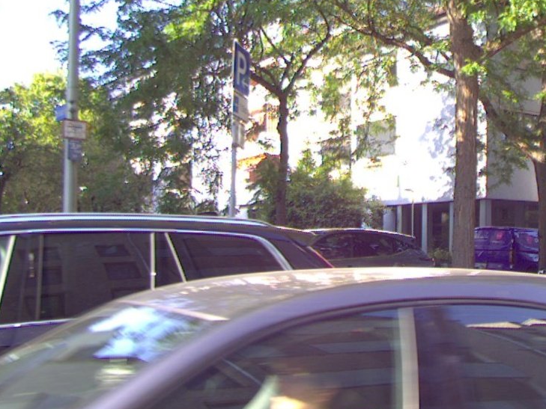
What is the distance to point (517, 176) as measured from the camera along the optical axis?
26.4m

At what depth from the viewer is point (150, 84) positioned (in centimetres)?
878

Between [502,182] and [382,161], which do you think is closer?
[502,182]

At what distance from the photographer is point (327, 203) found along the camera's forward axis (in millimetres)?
29633

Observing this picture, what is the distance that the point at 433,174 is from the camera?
2783cm

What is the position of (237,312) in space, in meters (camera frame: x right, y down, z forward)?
(-0.13, 0.42, 2.96)

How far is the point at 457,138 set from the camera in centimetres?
1147

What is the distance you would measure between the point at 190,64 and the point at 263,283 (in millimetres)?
8209

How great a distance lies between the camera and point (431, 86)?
82.1 feet

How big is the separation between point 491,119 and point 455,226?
11.0 meters

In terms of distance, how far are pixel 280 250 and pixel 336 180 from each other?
25.2 metres

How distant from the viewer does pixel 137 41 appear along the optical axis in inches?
321

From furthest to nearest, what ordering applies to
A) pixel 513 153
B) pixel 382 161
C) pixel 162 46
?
1. pixel 382 161
2. pixel 513 153
3. pixel 162 46

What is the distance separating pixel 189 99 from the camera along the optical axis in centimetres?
983

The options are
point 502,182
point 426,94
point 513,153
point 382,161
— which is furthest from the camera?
point 382,161

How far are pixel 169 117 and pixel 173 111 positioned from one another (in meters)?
2.22

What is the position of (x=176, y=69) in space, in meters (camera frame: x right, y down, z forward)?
(-1.36, -1.87, 10.94)

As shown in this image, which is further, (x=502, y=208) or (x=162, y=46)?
(x=502, y=208)

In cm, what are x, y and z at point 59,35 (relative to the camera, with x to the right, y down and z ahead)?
(-221, -170, 812)

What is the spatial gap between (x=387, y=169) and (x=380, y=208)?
15.1 feet

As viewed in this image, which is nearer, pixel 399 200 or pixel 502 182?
pixel 502 182

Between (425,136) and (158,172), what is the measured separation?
19340 millimetres

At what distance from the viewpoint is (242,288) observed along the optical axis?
9.85ft
